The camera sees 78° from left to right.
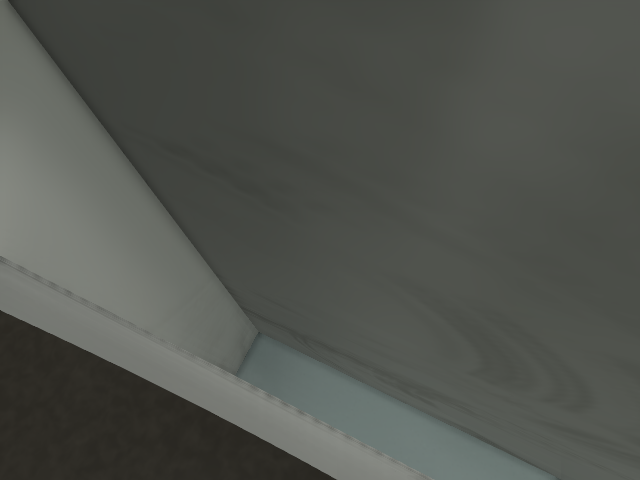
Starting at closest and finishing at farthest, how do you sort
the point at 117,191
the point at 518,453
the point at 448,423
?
the point at 117,191, the point at 518,453, the point at 448,423

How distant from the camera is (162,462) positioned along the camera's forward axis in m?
1.216

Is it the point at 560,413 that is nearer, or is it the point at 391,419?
the point at 560,413

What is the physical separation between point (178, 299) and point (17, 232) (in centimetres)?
37.4

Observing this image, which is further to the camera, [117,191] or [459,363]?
[459,363]

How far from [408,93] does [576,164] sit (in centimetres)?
9.0

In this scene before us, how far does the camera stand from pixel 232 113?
0.957ft

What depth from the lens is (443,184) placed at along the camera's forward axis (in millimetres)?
254

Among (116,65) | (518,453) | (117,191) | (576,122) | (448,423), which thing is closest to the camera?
(576,122)

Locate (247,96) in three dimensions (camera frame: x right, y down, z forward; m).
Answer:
(-0.049, -0.096, 0.266)

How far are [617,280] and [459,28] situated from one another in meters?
0.201

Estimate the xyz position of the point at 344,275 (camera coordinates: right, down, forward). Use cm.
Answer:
(3.0, 4.3, 48.5)

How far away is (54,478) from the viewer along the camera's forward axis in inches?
47.36

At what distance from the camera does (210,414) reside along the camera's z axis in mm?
1270

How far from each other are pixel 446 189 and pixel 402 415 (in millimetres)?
1163

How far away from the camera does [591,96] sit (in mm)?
164

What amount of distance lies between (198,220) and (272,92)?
346mm

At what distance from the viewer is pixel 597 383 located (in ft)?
1.384

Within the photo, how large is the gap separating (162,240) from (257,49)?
448 mm

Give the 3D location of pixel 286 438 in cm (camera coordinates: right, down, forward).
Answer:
(-0.2, 1.2, 2.4)

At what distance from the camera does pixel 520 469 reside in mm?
1180

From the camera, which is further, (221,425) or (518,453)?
(221,425)

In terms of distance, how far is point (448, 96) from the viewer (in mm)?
195
